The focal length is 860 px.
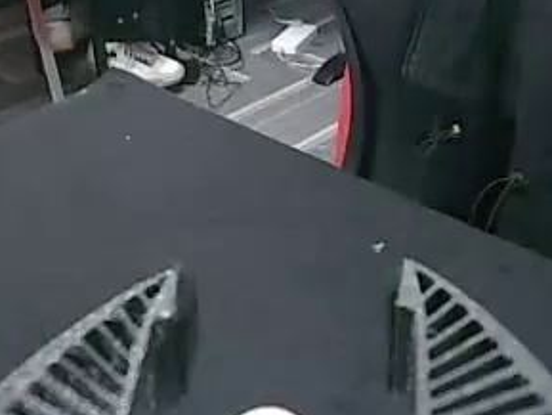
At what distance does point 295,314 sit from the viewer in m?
0.504

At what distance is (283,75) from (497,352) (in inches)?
77.29

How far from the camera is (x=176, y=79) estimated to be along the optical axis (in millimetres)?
1966

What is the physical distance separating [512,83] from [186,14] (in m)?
1.582

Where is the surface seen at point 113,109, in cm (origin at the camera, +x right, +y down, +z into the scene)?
(-13.1, -7.9, 69.5)

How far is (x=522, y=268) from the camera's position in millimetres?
527

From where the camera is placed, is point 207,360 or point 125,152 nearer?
point 207,360

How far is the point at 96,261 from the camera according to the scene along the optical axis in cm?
54.8

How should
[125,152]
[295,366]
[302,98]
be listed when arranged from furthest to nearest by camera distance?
1. [302,98]
2. [125,152]
3. [295,366]

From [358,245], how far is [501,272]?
0.090 meters

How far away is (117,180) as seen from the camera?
615 millimetres

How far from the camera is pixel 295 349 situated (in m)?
0.483

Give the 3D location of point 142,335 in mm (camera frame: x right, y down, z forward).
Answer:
(-17, 16, 111)

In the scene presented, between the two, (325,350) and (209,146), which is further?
(209,146)

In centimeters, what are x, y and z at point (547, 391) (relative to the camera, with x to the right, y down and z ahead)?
(3.0, 2.0, 9.5)

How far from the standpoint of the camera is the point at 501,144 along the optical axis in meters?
0.686

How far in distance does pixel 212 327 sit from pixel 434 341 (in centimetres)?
40.2

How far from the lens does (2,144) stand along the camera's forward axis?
2.159 feet

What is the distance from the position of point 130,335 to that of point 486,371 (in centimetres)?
4.4

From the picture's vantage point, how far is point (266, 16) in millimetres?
2294

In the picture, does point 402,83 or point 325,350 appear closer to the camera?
point 325,350

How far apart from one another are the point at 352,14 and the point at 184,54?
1.454 m

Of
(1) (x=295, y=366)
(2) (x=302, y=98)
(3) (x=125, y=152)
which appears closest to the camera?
(1) (x=295, y=366)
